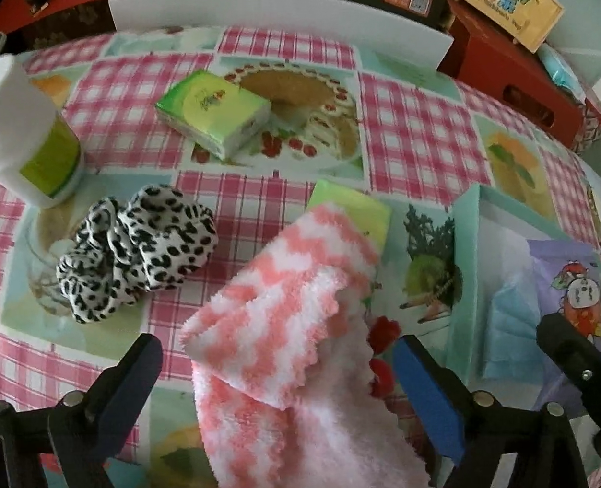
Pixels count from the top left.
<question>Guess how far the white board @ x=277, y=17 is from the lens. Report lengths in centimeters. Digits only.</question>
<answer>24.8</answer>
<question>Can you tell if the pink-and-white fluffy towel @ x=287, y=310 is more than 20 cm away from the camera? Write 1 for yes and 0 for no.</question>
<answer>0</answer>
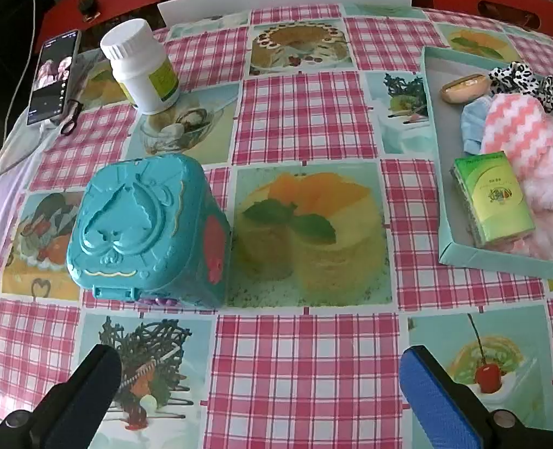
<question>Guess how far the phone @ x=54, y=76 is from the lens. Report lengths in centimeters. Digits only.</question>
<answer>37.4</answer>
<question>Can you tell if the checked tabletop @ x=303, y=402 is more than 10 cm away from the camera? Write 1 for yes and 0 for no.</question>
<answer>1</answer>
